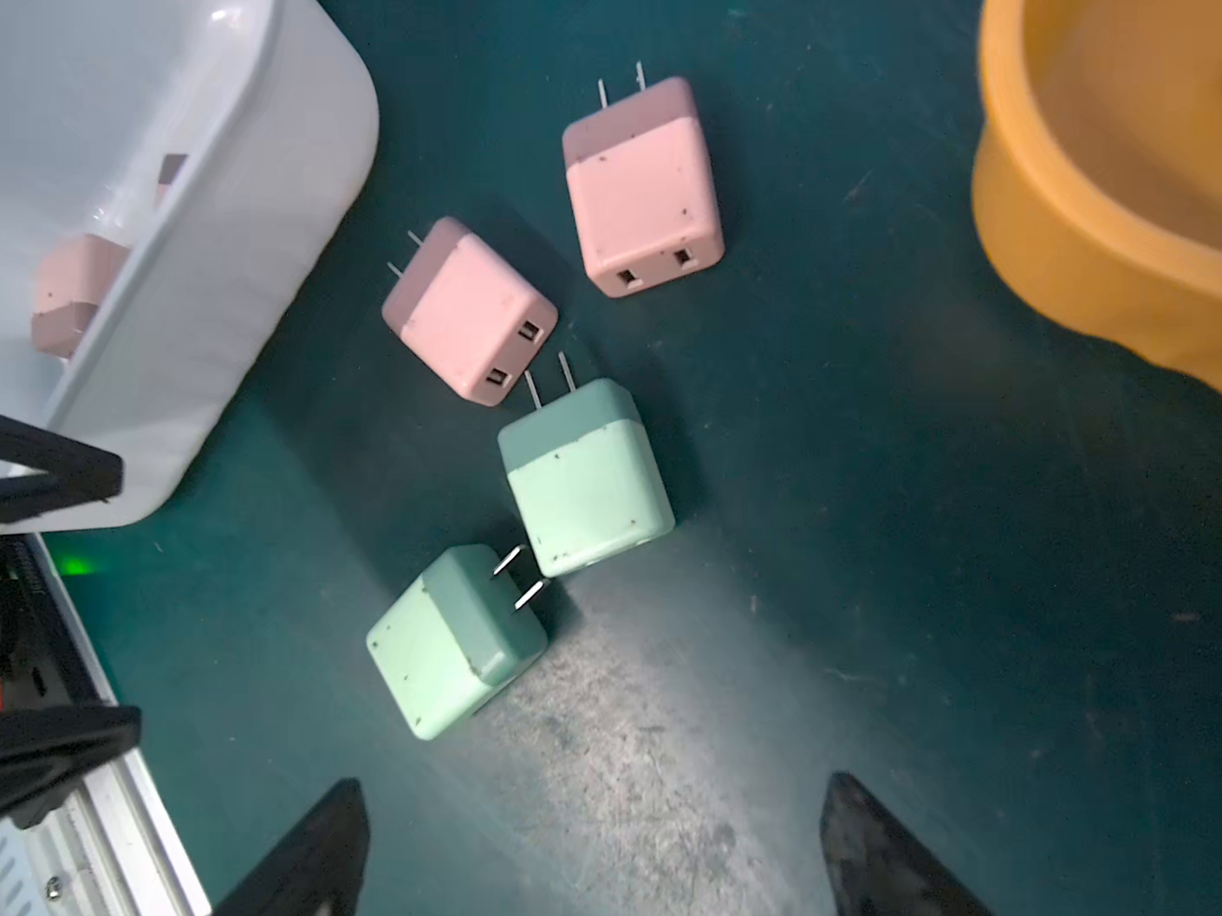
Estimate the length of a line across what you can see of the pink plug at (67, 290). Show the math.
Physical span ~ 5.7 cm
Edges: (36, 348), (98, 235)
Span in pixels = sqrt((98 - 36)**2 + (348 - 235)**2) = 129 px
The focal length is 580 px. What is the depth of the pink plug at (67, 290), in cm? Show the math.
Depth = focal length * physical span / span in pixels = 580 * 5.7 / 129 = 25.6 cm
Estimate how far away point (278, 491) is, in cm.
24.4
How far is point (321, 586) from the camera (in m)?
0.23
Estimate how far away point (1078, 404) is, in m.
0.15
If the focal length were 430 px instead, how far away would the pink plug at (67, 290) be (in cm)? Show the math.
Depth = focal length * physical span / span in pixels = 430 * 5.7 / 129 = 19.0 cm
